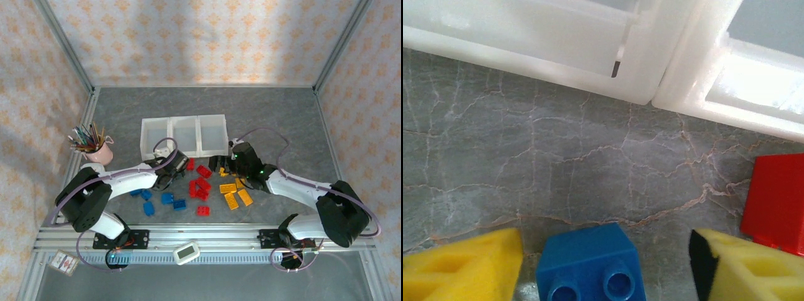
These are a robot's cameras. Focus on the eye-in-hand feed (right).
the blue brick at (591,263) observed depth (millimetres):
77
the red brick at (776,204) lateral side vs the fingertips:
right
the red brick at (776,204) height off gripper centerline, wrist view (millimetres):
up 7
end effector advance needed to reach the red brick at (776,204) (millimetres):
15
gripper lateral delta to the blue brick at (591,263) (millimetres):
left 4
